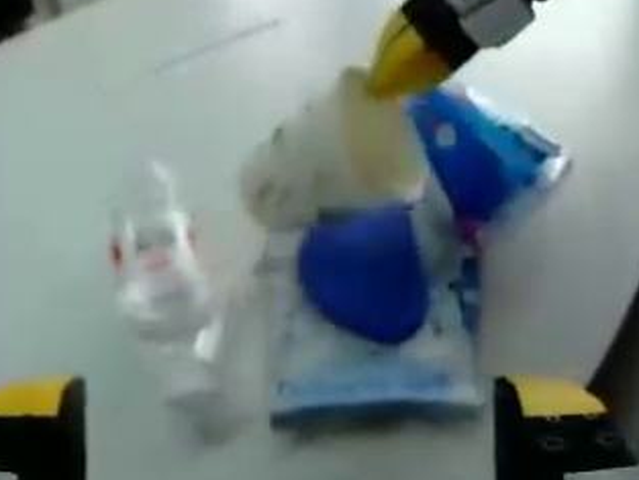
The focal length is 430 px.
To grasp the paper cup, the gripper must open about five centimetres.
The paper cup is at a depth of eighteen centimetres.
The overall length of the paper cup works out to nine centimetres.
